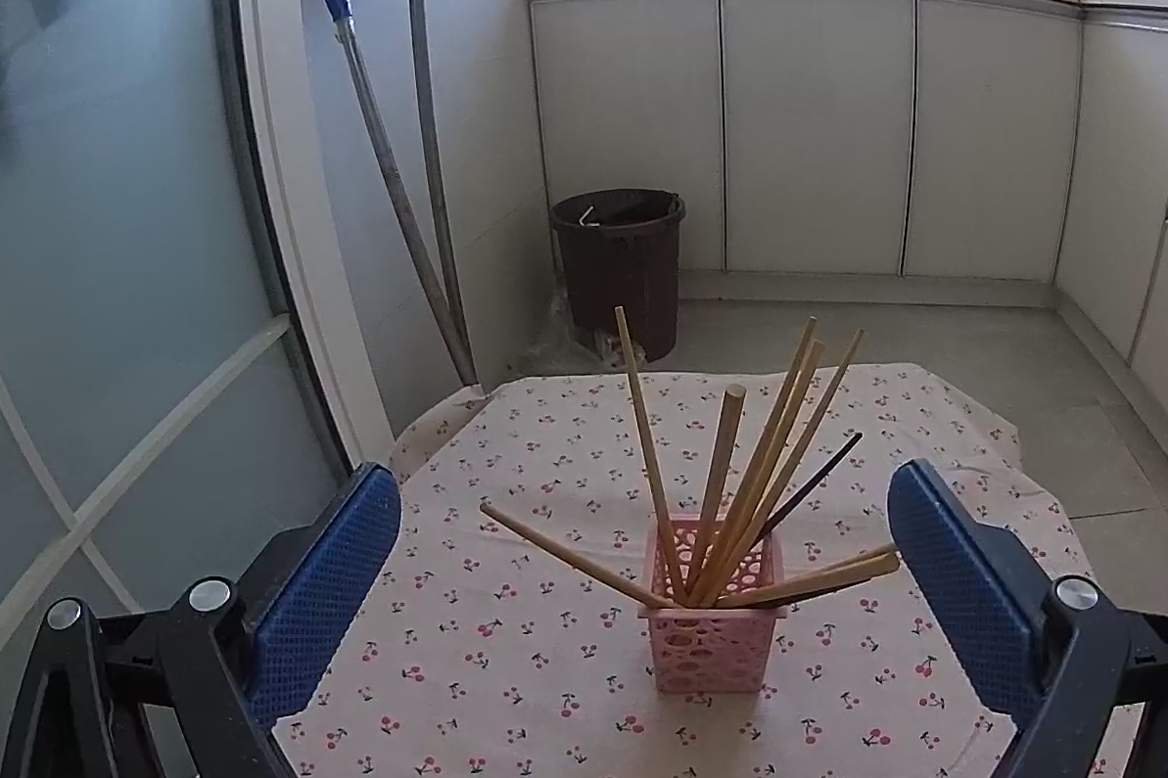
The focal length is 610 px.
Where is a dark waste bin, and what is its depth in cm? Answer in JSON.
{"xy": [617, 270], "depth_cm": 108.1}
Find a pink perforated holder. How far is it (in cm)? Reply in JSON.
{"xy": [712, 622], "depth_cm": 28.8}
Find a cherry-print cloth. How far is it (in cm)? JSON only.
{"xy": [548, 720], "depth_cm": 30.9}
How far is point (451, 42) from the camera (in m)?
0.877
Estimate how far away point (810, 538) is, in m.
0.437
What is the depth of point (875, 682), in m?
0.314
